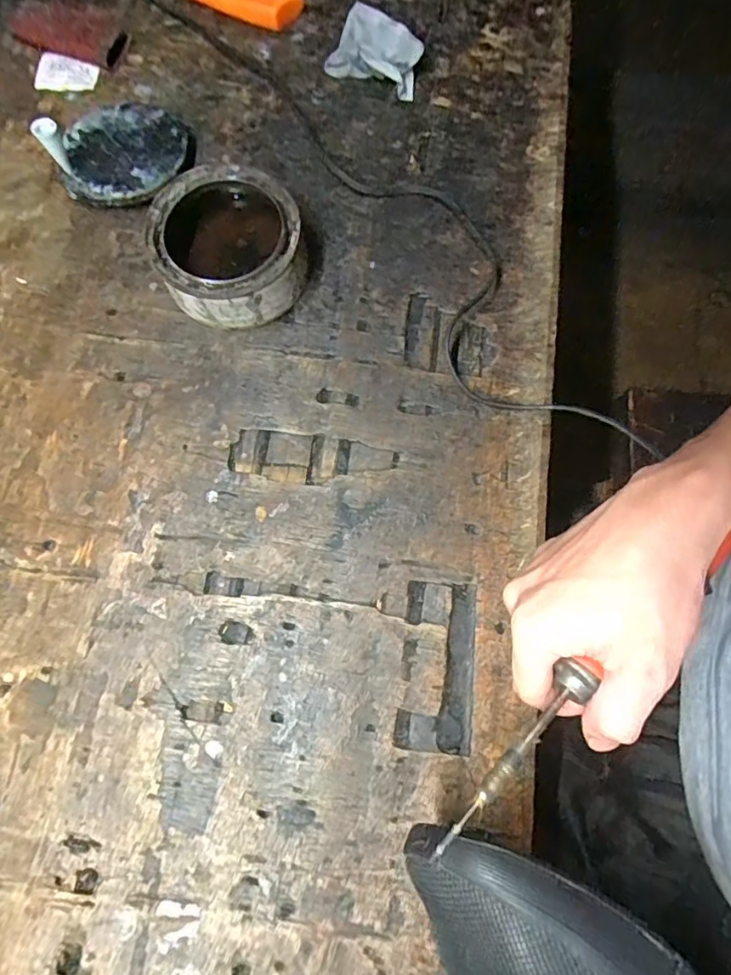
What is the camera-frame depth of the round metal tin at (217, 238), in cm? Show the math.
Edge pixels: (226, 164), (226, 329)
Real size across the view ≈ 11.8 cm
Apparent size = 329 − 164 = 165 px
Focal length ≈ 530 px
Distance from the camera = focal length × real size ÷ apparent size = 530 × 11.8 ÷ 165 = 37.9 cm
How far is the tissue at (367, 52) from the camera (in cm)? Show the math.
Edge pixels: (325, 60), (414, 90)
Real size across the view ≈ 7.8 cm
Apparent size = √((414 − 325)² + (90 − 60)²) = 94 px
Distance from the camera = focal length × real size ÷ apparent size = 530 × 7.8 ÷ 94 = 44.0 cm
